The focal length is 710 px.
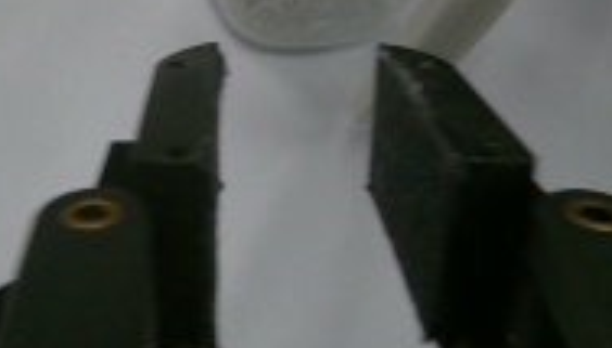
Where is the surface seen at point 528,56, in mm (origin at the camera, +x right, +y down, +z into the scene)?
(87, -47, 285)

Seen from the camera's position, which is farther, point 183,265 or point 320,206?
point 320,206

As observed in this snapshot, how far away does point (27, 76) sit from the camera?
0.692 ft

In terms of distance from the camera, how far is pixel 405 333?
0.226m

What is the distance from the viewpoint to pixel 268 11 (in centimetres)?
22.7

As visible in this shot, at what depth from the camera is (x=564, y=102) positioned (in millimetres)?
282

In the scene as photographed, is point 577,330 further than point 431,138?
No

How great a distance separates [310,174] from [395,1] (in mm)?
64

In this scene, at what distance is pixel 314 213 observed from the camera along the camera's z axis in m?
0.229

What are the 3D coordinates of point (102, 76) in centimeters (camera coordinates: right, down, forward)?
(-6.5, -3.1, 22.0)

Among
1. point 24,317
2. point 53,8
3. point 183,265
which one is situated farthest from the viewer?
point 53,8

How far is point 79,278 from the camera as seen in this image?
0.063 m

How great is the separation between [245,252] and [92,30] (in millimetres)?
87

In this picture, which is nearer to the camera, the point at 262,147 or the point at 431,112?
the point at 431,112

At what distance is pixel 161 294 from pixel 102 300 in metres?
0.020

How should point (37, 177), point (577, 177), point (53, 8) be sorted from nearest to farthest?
point (37, 177) → point (53, 8) → point (577, 177)

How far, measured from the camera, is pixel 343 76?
25.1cm

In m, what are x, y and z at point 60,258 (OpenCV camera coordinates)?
(-0.023, 0.008, 0.066)

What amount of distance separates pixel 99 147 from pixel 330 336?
89 millimetres

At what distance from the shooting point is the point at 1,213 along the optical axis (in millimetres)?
195

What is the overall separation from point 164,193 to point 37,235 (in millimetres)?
15

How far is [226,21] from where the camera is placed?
242 mm

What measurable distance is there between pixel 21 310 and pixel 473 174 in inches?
1.94
